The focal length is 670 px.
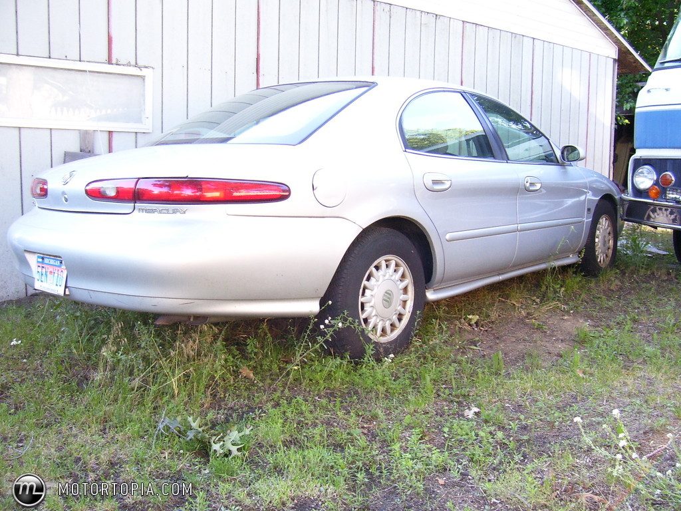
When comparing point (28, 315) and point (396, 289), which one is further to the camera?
point (28, 315)

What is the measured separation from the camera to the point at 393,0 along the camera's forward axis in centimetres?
695

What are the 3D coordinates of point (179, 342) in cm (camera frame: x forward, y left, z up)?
(331, 79, -43)

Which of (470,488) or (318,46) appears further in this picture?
(318,46)

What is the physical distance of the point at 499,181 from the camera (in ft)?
13.7

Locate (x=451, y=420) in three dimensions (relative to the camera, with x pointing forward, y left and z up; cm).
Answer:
(289, -48, -71)

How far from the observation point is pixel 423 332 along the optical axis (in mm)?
4070

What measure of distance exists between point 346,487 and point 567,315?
2.80m

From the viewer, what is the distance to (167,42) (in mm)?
5328

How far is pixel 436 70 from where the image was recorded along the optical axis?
7.53m

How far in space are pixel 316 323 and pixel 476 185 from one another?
1395 millimetres

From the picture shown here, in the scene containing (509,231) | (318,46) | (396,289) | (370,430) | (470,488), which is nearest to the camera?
(470,488)

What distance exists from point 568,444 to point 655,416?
53 centimetres

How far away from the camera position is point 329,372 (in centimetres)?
331

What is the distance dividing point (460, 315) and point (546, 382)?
4.06 feet

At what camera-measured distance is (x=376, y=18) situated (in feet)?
22.3

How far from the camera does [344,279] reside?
3205 millimetres

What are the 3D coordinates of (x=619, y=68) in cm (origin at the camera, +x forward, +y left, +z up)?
(1148, -478, 320)

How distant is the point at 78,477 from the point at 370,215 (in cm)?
170

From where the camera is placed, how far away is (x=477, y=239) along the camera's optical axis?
4.00m

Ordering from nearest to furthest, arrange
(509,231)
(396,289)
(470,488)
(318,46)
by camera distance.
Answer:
1. (470,488)
2. (396,289)
3. (509,231)
4. (318,46)

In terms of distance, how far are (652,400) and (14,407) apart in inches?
114
